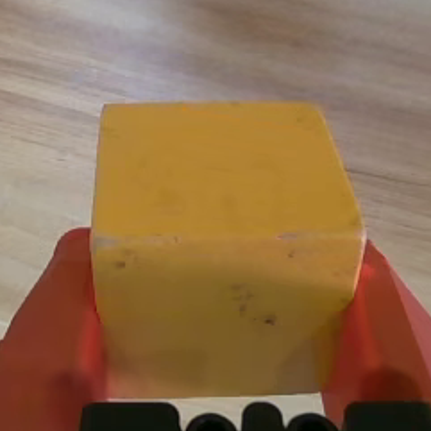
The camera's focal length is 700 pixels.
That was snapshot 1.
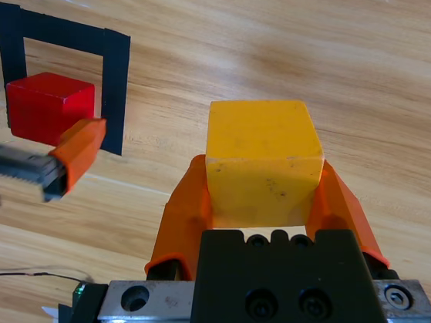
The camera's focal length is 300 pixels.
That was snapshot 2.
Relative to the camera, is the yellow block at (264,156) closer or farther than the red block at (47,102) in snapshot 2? closer
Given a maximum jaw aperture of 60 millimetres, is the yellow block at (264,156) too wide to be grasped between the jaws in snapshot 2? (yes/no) No
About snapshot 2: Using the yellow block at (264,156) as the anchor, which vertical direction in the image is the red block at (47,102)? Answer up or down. up
